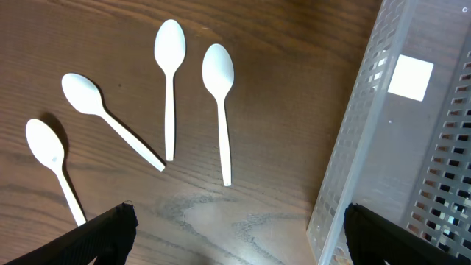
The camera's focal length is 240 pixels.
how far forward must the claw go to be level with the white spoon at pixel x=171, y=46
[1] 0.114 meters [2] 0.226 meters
2
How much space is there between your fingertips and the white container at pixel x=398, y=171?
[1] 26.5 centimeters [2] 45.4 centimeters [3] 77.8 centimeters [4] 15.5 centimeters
1
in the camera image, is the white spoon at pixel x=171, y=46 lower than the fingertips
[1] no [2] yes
1
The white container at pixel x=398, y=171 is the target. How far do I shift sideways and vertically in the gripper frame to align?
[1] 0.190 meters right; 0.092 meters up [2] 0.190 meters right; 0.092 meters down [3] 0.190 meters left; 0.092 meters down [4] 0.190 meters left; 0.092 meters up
2
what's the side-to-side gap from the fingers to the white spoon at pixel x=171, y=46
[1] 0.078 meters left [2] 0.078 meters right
1
